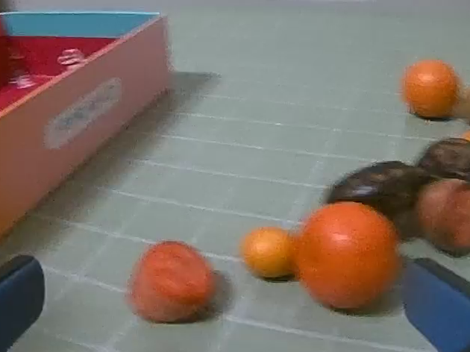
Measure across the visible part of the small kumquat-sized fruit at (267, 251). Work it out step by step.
True size ≈ 2.1 cm
Endpoints: (267, 227), (267, 279)
Size in pixels = 279 - 227 = 52 px
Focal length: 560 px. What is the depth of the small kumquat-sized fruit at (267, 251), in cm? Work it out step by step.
Depth = focal length × true size / size in pixels = 560 × 2.1 / 52 = 22.6 cm
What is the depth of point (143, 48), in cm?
38.3
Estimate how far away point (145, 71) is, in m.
0.391
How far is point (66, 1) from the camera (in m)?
0.791
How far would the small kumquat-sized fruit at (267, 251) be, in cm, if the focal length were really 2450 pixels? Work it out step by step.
Depth = focal length × true size / size in pixels = 2450 × 2.1 / 52 = 98.9 cm
